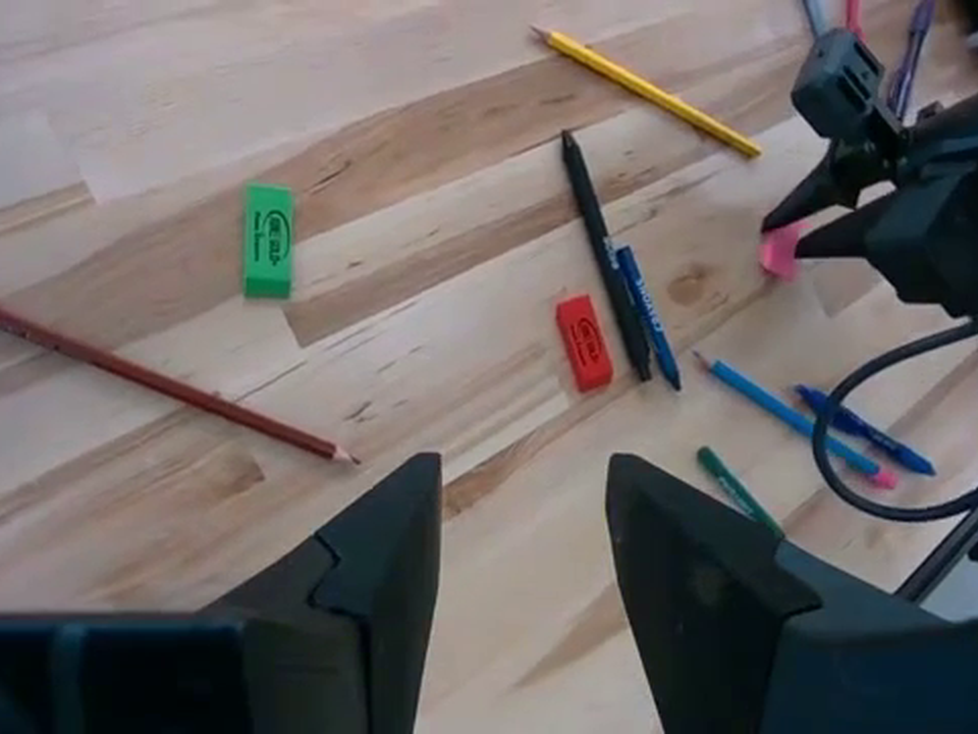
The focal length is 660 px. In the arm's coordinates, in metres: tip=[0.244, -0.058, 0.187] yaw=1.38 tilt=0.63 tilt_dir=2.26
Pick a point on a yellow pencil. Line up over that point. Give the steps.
Yellow pencil: pixel (573, 49)
Going straight down, the gripper lands at: (309, 468)
Gap right in the picture ~ 0.136 m
Gap up in the picture ~ 0.230 m
Picture right, in the arm's axes = (cos(yaw), sin(yaw)) = (cos(1.38), sin(1.38)) = (0.190, 0.982)
Picture up, in the arm's axes = (-sin(yaw), cos(yaw)) = (-0.982, 0.190)
Move = gap right * picture right + gap up * picture up = 0.136 * (0.190, 0.982) + 0.230 * (-0.982, 0.190) = (-0.200, 0.177) m
New position = tip + move = (0.244, -0.058) + (-0.200, 0.177) = (0.044, 0.119) m
Distance to move = sqrt((-0.200)**2 + 0.177**2) = 0.267 m
Lined up to begin with (within 0.02 m)? 0.267 >= 0.02, so no
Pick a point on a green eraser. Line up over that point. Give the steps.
Green eraser: pixel (269, 200)
Going straight down, the gripper lands at: (309, 468)
Gap right in the picture ~ -0.023 m
Gap up in the picture ~ 0.118 m
Picture right, in the arm's axes = (cos(yaw), sin(yaw)) = (cos(1.38), sin(1.38)) = (0.190, 0.982)
Picture up, in the arm's axes = (-sin(yaw), cos(yaw)) = (-0.982, 0.190)
Move = gap right * picture right + gap up * picture up = -0.023 * (0.190, 0.982) + 0.118 * (-0.982, 0.190) = (-0.120, 0.000) m
New position = tip + move = (0.244, -0.058) + (-0.120, 0.000) = (0.124, -0.058) m
Distance to move = sqrt((-0.120)**2 + 0.000**2) = 0.120 m
Lined up to begin with (within 0.02 m)? 0.120 >= 0.02, so no
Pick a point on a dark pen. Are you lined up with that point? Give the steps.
Dark pen: pixel (581, 184)
Going straight down, the gripper lands at: (309, 468)
Gap right in the picture ~ 0.140 m
Gap up in the picture ~ 0.152 m
Picture right, in the arm's axes = (cos(yaw), sin(yaw)) = (cos(1.38), sin(1.38)) = (0.190, 0.982)
Picture up, in the arm's axes = (-sin(yaw), cos(yaw)) = (-0.982, 0.190)
Move = gap right * picture right + gap up * picture up = 0.140 * (0.190, 0.982) + 0.152 * (-0.982, 0.190) = (-0.123, 0.166) m
New position = tip + move = (0.244, -0.058) + (-0.123, 0.166) = (0.121, 0.108) m
Distance to move = sqrt((-0.123)**2 + 0.166**2) = 0.207 m
Lined up (within 0.02 m)? 0.207 >= 0.02, so no
